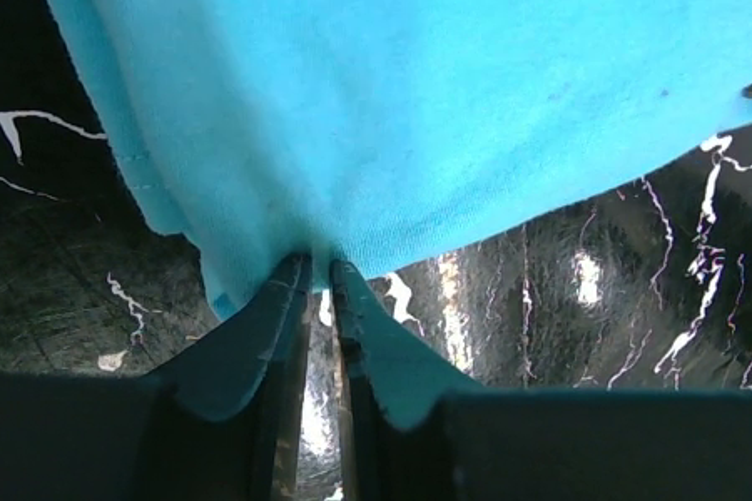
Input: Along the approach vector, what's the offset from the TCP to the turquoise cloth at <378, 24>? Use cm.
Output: Roughly 2.2 centimetres.
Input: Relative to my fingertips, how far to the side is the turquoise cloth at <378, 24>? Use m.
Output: Right: 0.012 metres.
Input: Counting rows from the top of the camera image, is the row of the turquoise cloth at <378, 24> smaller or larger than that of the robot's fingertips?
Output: Smaller.
